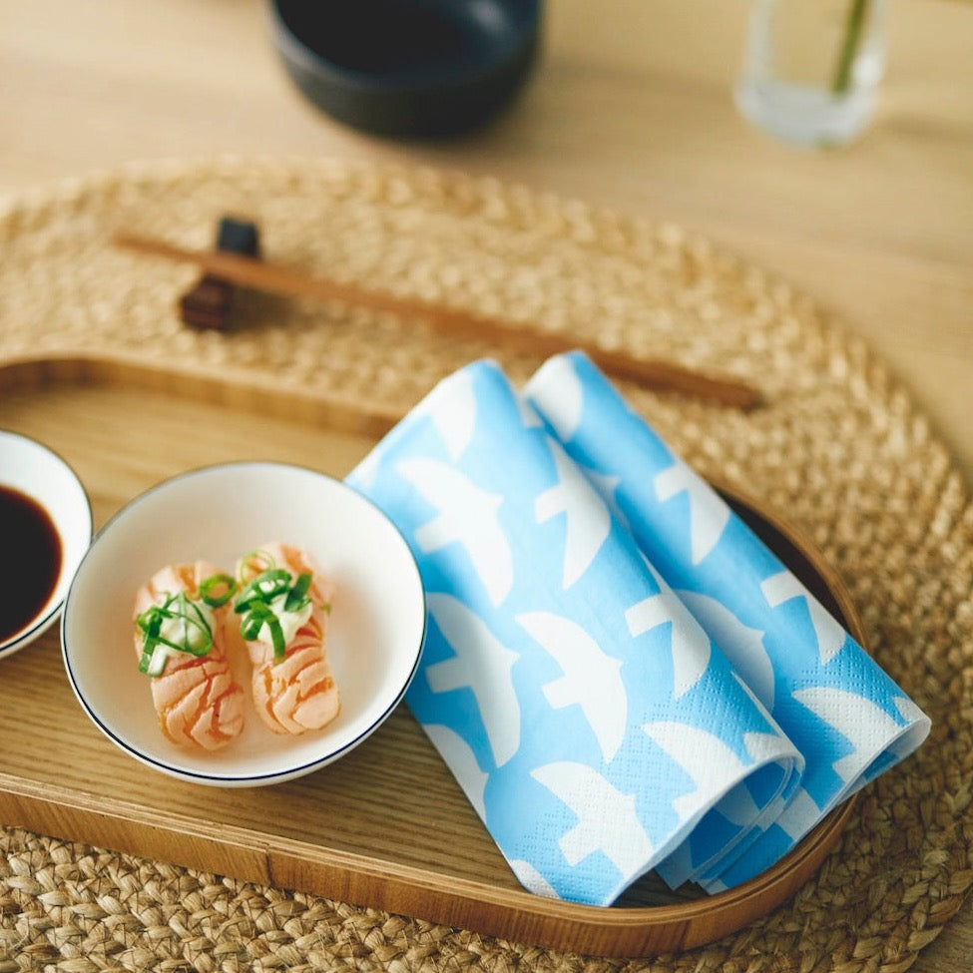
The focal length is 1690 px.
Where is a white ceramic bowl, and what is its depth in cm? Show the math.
Pixel: (220, 540)
Edges: (61, 639), (420, 585)
Apparent size = √((420 - 61)² + (639 - 585)²) = 363 px
Real size ≈ 10.7 cm
Distance = focal length × real size / apparent size = 1690 × 10.7 / 363 = 49.8 cm
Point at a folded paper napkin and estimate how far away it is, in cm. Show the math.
Pixel: (616, 645)
Edges: (420, 405), (783, 852)
Apparent size = √((783 - 420)² + (852 - 405)²) = 576 px
Real size ≈ 16.1 cm
Distance = focal length × real size / apparent size = 1690 × 16.1 / 576 = 47.2 cm
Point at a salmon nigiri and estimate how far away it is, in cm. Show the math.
Pixel: (286, 638)
Edges: (272, 544), (300, 731)
Apparent size = √((300 - 272)² + (731 - 544)²) = 189 px
Real size ≈ 5.2 cm
Distance = focal length × real size / apparent size = 1690 × 5.2 / 189 = 46.5 cm
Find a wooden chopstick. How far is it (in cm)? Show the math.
Pixel: (449, 318)
Edges: (115, 239), (758, 398)
Apparent size = √((758 - 115)² + (398 - 239)²) = 662 px
Real size ≈ 23.9 cm
Distance = focal length × real size / apparent size = 1690 × 23.9 / 662 = 61.0 cm
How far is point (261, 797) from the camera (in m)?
0.471
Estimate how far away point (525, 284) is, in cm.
64.4
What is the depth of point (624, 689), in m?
0.457
